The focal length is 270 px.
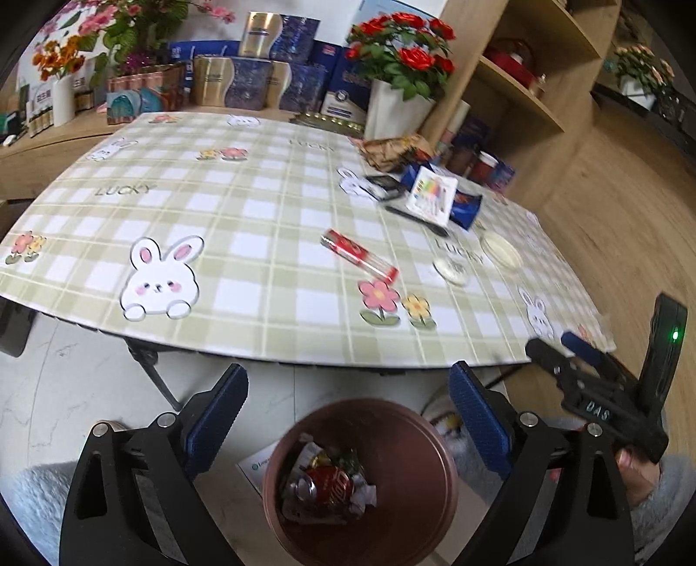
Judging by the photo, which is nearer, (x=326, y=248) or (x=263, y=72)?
(x=326, y=248)

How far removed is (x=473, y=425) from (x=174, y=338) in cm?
18.7

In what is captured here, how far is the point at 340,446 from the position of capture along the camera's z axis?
47.3 centimetres

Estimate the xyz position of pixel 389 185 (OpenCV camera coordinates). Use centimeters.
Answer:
(6.6, -15.9, 38.5)

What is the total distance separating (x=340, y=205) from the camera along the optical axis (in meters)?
0.338

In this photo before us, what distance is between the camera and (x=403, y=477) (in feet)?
1.275

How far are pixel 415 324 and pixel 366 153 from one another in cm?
36.6

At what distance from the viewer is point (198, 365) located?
602 millimetres

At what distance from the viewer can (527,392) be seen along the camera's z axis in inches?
30.04

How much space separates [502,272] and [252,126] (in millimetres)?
550

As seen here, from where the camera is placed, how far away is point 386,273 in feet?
0.880

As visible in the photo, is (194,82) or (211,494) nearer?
(211,494)

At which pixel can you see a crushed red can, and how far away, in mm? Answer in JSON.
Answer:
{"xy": [324, 486], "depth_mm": 394}

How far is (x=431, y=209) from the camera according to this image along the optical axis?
1.313ft

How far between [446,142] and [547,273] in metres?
0.464

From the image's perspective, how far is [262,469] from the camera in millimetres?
460

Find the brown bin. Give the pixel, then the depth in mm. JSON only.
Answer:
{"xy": [418, 440], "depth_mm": 349}

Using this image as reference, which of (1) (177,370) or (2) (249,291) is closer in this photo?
(2) (249,291)

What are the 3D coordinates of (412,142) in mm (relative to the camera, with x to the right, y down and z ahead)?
(118, -260, 415)
